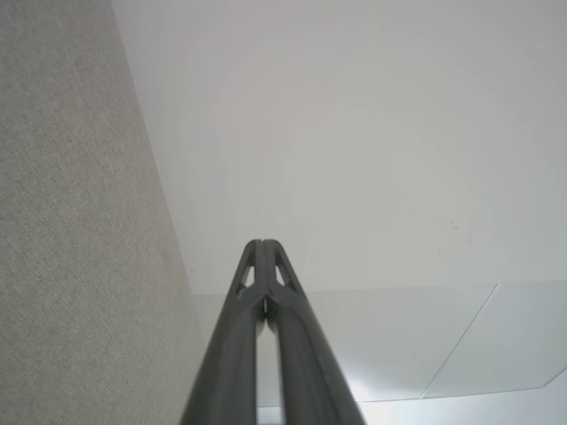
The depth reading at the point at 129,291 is 0.283 m.
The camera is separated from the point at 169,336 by 0.403 m.
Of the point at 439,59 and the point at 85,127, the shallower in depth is the point at 85,127.
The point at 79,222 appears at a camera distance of 0.210 m.
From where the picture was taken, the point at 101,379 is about 0.234 m away.
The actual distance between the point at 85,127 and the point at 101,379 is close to 0.214 m.
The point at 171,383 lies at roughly 0.409 m from the camera.
